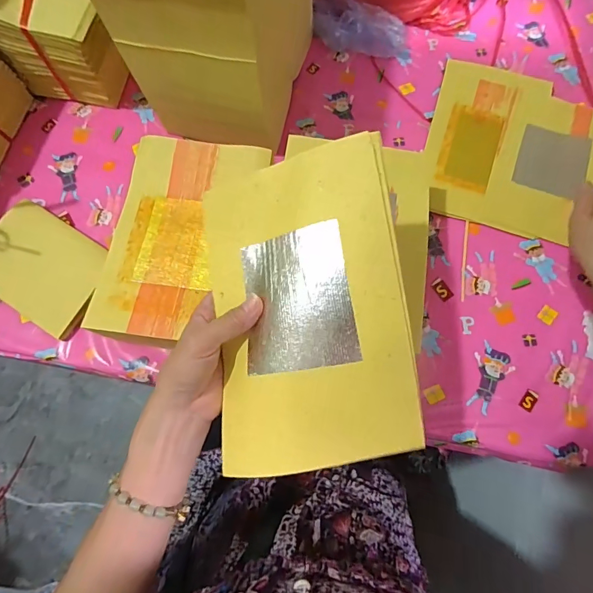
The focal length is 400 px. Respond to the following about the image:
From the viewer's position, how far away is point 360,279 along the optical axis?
0.282 metres

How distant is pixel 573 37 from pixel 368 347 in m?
0.650

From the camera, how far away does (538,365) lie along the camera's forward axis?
46.1 centimetres

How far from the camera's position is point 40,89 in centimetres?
55.7

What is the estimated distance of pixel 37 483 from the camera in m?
1.162

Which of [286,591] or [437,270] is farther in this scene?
[437,270]

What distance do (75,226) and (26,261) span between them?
0.070 m

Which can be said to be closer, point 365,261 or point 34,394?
point 365,261

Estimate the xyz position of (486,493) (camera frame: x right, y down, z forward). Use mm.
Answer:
(364, 373, 764)

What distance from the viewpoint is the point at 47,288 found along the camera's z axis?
1.601 ft

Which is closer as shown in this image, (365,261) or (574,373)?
(365,261)

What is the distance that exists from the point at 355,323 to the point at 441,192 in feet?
1.055

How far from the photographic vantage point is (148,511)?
1.023 feet

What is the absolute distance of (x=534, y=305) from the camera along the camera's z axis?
481 mm

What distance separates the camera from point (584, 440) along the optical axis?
436 mm

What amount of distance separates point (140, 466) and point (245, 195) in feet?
0.744

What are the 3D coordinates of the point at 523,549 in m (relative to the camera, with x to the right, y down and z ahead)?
(0.360, 0.397, 0.635)

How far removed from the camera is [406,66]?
1.897 ft

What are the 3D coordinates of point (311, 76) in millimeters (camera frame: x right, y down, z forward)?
(22, -330, 575)

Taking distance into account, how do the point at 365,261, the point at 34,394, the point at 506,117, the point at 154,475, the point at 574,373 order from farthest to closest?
1. the point at 34,394
2. the point at 506,117
3. the point at 574,373
4. the point at 154,475
5. the point at 365,261

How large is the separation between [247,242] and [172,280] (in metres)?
0.145

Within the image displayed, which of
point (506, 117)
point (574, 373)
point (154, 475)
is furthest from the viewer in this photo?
point (506, 117)

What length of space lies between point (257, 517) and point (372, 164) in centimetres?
41.6
